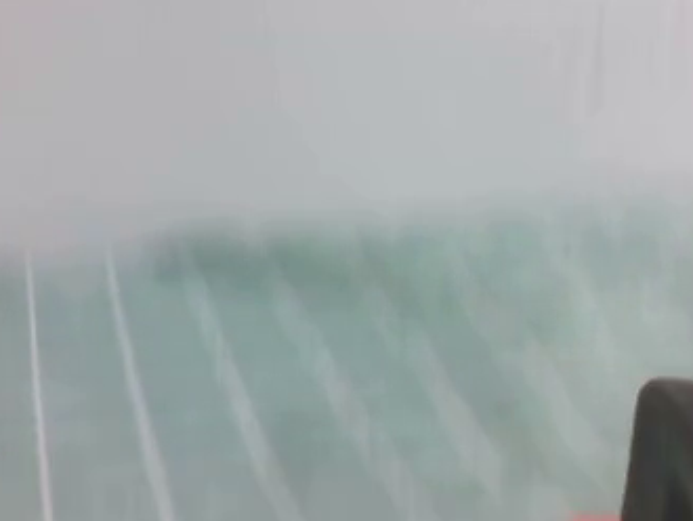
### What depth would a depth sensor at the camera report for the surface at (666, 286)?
769 millimetres

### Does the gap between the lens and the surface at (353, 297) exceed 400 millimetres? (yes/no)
yes

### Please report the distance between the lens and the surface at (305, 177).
787 millimetres

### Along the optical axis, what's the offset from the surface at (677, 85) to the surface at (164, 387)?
-174 millimetres

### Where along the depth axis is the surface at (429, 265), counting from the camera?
807 millimetres

